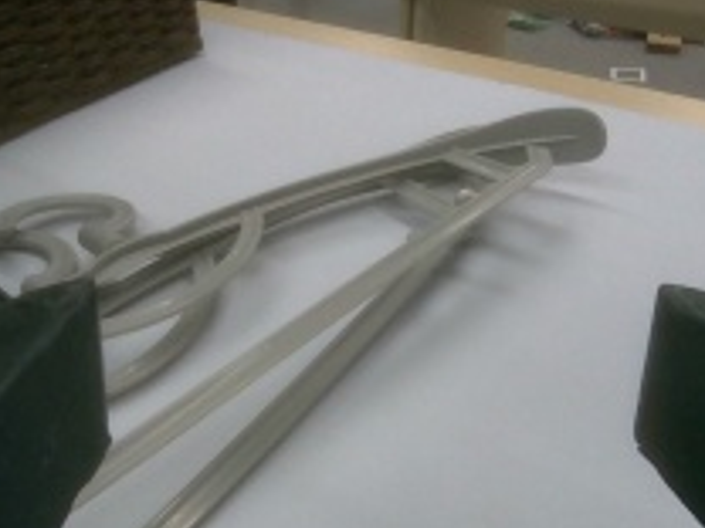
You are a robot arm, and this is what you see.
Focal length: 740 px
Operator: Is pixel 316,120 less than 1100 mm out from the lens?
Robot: yes
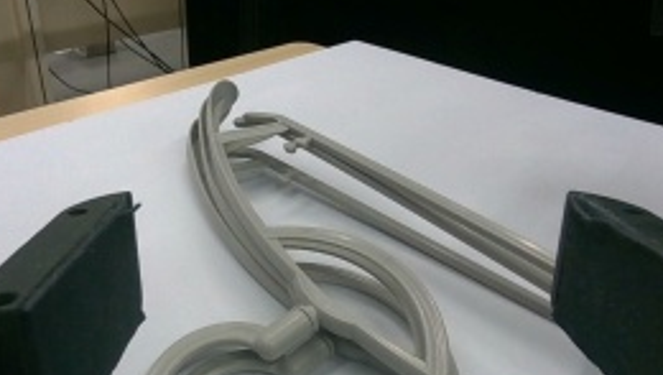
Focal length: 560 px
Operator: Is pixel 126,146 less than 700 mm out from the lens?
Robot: yes
